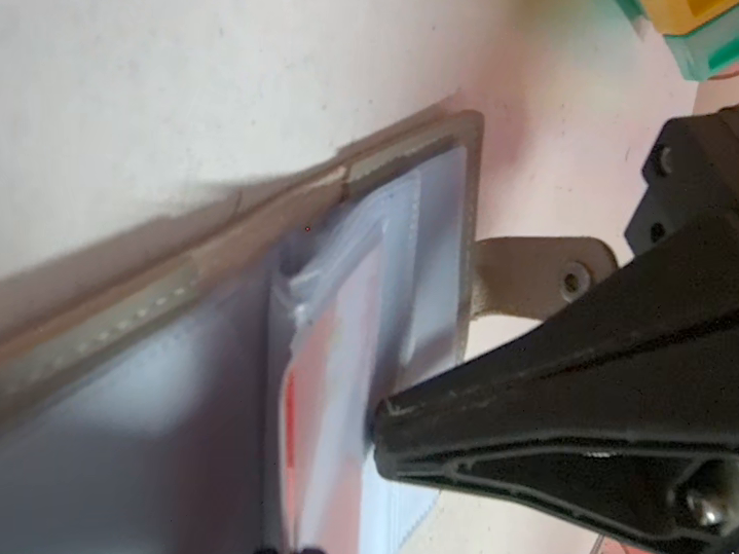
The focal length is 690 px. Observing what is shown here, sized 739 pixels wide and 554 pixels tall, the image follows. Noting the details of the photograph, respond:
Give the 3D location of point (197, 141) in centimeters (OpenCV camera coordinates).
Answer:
(-2.2, -1.6, 8.5)

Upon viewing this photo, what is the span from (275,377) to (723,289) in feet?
0.279

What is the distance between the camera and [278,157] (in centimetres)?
10.2

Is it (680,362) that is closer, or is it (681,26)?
(680,362)

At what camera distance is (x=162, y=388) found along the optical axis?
92 mm

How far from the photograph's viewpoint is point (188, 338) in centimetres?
9.4

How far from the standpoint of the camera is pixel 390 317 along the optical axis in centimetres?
14.5

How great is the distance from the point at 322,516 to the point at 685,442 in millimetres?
66

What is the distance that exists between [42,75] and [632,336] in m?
0.113

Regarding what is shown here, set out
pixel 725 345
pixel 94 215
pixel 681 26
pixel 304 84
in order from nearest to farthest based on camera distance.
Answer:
pixel 94 215, pixel 304 84, pixel 725 345, pixel 681 26

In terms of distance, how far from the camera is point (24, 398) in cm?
7.4

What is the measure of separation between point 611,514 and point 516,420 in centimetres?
4.1

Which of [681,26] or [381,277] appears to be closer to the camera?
[381,277]

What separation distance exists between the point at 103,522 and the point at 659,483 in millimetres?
120

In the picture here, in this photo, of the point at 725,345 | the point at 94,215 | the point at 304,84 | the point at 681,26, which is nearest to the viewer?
the point at 94,215

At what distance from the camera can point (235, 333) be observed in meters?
0.103

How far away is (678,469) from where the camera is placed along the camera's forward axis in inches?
6.18

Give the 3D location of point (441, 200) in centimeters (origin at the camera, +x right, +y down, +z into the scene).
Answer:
(1.5, -1.7, 16.1)

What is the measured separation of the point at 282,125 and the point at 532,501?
0.099 meters

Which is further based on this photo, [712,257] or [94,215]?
[712,257]

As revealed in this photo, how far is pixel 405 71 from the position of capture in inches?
5.35

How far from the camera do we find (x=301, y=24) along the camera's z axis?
9.7cm

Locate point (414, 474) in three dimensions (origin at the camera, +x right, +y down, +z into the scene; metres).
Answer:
(0.008, 0.037, 0.150)
